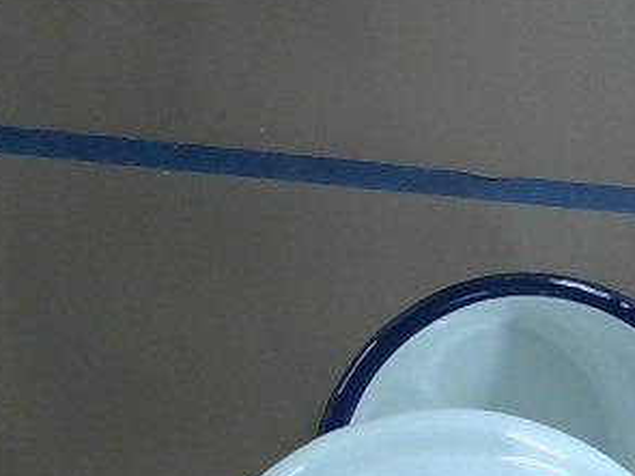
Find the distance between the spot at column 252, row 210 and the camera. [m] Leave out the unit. 0.359
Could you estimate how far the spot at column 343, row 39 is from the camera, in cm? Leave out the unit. 36.4
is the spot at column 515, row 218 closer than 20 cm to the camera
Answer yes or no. No
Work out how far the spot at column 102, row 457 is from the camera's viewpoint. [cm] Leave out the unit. 35.2
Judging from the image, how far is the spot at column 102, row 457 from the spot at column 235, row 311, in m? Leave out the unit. 0.067
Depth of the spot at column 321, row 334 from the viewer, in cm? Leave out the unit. 35.4
